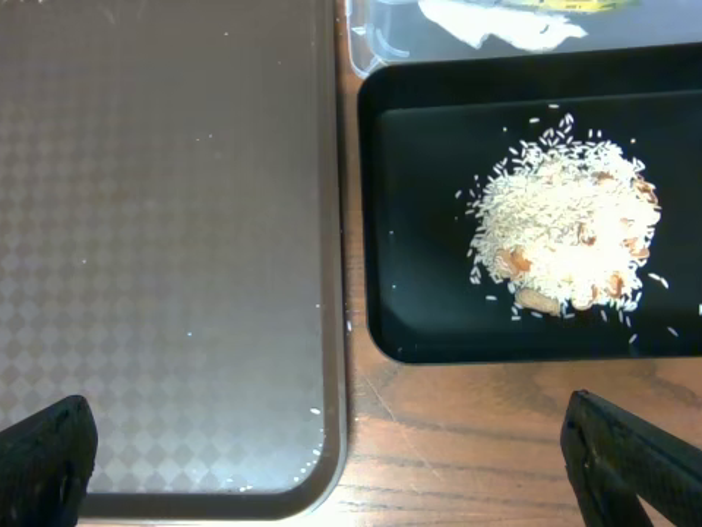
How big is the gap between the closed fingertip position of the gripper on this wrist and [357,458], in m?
0.218

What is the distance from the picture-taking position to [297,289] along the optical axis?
0.314 metres

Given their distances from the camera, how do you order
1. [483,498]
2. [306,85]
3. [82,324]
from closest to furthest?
1. [483,498]
2. [82,324]
3. [306,85]

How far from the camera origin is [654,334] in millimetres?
303

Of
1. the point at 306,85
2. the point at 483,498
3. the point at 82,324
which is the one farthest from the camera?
the point at 306,85

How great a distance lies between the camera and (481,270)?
313 millimetres

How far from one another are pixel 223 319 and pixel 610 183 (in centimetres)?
27.0

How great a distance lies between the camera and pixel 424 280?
0.314 metres

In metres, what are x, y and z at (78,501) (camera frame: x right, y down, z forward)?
(-0.053, 0.046, 0.088)

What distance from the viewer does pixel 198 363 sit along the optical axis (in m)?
0.307

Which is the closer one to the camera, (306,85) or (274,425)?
(274,425)

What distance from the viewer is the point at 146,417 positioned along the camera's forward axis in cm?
30.1

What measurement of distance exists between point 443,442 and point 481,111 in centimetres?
22.1

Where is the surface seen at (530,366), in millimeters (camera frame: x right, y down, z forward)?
(111, 64, 303)

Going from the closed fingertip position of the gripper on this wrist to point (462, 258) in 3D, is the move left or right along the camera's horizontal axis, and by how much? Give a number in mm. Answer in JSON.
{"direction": "right", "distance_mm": 79}

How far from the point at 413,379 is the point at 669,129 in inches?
9.42

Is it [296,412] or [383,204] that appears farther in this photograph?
[383,204]

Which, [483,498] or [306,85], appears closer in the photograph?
[483,498]

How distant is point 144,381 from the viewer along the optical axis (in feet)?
1.003

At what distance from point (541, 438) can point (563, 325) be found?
0.230ft

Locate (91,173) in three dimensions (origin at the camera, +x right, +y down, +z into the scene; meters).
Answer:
(-0.191, -0.066, 0.335)

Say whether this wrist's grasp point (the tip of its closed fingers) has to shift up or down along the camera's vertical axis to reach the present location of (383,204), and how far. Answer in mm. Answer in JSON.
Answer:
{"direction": "up", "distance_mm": 75}

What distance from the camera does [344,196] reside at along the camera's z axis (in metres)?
0.326

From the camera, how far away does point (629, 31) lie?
31.4 cm

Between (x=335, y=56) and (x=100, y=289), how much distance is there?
0.237 m

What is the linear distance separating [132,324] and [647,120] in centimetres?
37.4

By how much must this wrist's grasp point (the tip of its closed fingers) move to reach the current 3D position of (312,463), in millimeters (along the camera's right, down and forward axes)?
(-18, 89, 199)
